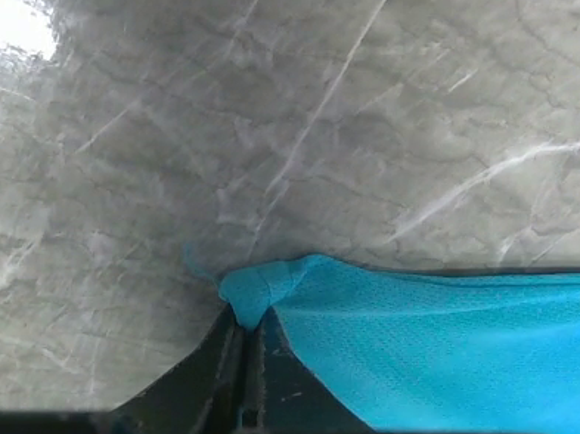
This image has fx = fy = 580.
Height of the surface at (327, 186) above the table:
0.0 inches
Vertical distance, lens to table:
4.4 inches
